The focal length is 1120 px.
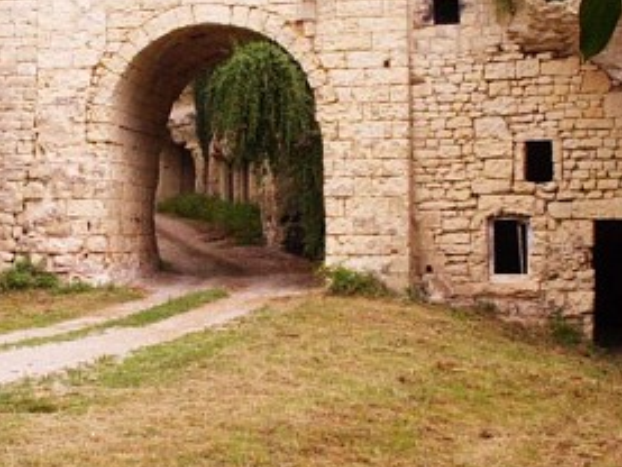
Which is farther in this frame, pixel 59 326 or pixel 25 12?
pixel 25 12

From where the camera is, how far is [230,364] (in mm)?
9440

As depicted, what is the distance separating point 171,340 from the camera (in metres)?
10.9

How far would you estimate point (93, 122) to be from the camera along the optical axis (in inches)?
584

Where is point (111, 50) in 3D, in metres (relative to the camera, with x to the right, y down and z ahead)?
(-2.68, -2.45, 14.76)

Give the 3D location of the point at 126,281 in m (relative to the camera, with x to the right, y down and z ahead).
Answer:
(-2.56, 0.66, 15.48)

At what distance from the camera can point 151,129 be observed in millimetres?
16879

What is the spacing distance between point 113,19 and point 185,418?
337 inches

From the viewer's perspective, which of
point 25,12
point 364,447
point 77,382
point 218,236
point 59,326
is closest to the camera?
point 364,447

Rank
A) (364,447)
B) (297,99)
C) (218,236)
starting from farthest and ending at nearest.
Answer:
(218,236) > (297,99) > (364,447)

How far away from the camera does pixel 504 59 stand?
14.1 m

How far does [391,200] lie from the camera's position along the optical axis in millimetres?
14364

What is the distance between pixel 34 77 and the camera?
14.9m

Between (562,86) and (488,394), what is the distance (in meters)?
5.61

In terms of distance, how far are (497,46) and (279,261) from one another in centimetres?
761

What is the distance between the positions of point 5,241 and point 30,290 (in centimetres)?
81

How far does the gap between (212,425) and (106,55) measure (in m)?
8.61

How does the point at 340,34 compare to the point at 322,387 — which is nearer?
the point at 322,387

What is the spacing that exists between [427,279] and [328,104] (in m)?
2.57

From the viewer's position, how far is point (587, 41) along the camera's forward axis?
202 cm

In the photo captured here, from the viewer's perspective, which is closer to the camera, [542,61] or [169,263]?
[542,61]

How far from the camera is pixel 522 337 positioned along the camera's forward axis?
1346 cm

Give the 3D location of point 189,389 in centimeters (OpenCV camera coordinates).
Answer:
(-91, 116, 840)
